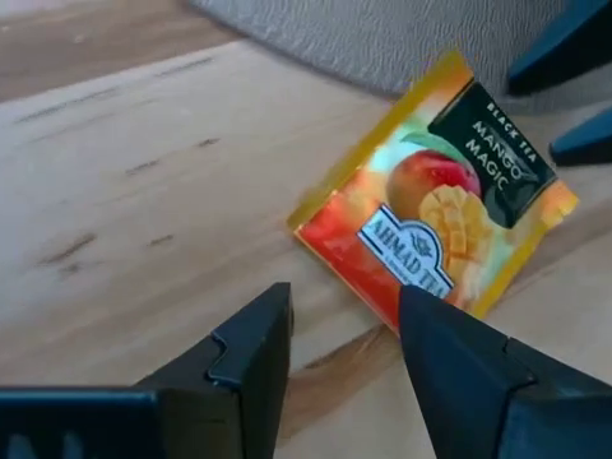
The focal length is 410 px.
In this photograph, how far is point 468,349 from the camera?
0.229 feet

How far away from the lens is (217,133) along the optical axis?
0.110 metres

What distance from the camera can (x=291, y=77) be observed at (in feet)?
0.381

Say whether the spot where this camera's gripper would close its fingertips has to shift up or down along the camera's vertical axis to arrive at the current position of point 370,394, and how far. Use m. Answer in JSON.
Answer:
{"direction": "down", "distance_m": 0.027}

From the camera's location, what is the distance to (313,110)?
117 millimetres

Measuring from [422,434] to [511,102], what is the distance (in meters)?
0.111

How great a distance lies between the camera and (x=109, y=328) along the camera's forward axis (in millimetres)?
99

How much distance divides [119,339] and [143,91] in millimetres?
62

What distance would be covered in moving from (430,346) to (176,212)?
68 millimetres

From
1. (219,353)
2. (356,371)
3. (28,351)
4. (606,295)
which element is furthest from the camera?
(606,295)

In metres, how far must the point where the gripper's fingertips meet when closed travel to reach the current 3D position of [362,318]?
0.010

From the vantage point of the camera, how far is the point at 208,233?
107 millimetres

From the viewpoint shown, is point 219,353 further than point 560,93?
No

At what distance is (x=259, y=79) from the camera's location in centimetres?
11.4

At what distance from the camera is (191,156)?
10.7 cm

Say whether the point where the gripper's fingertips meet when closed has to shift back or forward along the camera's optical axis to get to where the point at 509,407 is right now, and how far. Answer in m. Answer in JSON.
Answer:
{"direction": "back", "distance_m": 0.051}

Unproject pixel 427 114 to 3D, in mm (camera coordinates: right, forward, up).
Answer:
(37, 123, 35)

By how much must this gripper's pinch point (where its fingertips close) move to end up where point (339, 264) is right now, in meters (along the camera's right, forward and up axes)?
(-0.003, 0.005, 0.010)

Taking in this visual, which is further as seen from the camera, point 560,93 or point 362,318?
point 560,93

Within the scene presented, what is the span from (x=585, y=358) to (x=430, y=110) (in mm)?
100

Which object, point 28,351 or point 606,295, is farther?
point 606,295

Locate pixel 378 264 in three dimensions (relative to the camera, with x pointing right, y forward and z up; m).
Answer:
(0.020, 0.116, -0.010)

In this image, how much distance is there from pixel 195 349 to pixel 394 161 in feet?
0.257

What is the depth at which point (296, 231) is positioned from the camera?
0.113 metres

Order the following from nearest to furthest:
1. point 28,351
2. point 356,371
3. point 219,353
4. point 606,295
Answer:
point 219,353 < point 28,351 < point 356,371 < point 606,295

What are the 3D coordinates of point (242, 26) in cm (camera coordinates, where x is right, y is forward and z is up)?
(-1.7, 11.3, 5.6)
